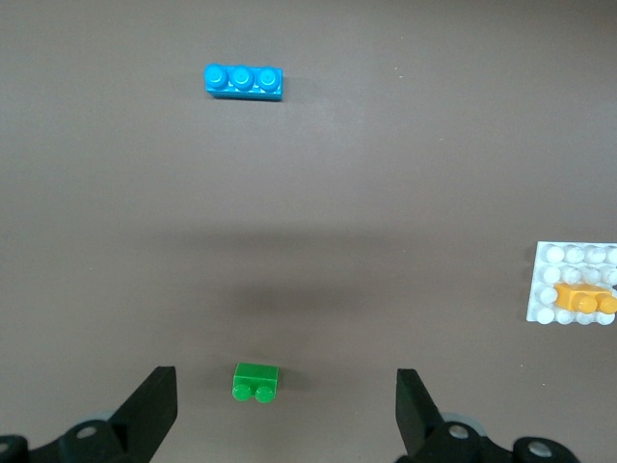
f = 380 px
How wide is the green two-stud brick near (254, 380), so I know how far to open the claw in millimeters?

45 mm.

Can the hand, opened 30 mm, get around the blue three-stud brick near (245, 82)? Yes or no?

No.

How far away does the yellow block near (583, 298) sit from the point where this was shot in millimeters?

529 mm.

Judging from the image, how far is the green two-stud brick near (254, 380) from the yellow block near (583, 298) in millimeters?

488 mm.

The blue three-stud brick near (245, 82), length end to end in millimeters?

93 mm.

How long is the green two-stud brick near (254, 380) at its longest point in millimeters?

64 mm.

